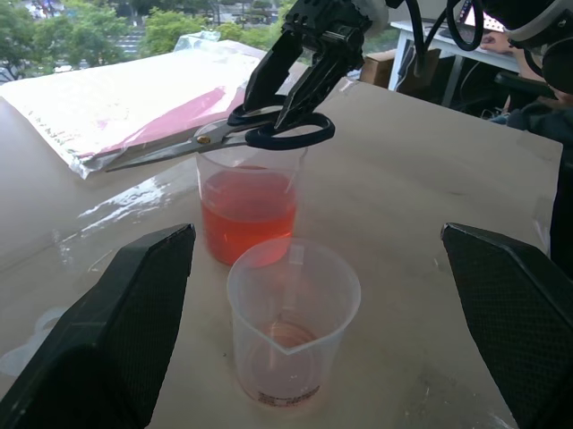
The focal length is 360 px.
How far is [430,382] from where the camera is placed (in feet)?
0.78

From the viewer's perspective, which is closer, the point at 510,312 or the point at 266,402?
the point at 510,312

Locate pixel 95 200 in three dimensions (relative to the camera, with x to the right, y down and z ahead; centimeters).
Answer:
(-18.9, -1.6, 35.4)

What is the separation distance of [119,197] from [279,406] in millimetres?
259

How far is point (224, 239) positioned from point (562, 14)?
0.30 m

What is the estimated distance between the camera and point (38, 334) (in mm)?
237

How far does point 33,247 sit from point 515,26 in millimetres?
431

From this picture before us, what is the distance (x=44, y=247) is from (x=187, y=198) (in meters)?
0.13

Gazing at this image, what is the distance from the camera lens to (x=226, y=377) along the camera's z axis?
22.8cm

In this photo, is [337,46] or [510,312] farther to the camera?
[337,46]

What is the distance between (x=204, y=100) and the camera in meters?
0.52

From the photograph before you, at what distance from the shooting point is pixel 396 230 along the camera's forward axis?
1.177 ft

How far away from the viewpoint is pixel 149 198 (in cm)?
36.5

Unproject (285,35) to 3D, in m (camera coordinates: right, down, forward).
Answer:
(0.001, -0.140, 0.272)

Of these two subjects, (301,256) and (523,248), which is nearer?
(523,248)

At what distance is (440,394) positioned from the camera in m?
0.23

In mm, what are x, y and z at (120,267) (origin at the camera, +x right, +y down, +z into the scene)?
(-32, 10, 70)

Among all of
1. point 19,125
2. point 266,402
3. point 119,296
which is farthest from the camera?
point 19,125

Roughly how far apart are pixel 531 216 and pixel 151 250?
45.2 cm

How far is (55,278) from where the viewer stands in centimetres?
27.6

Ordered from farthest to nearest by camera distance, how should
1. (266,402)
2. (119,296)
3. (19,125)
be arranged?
(19,125) > (266,402) > (119,296)

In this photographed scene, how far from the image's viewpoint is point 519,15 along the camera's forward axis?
265 millimetres

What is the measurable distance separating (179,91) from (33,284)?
1.191 ft
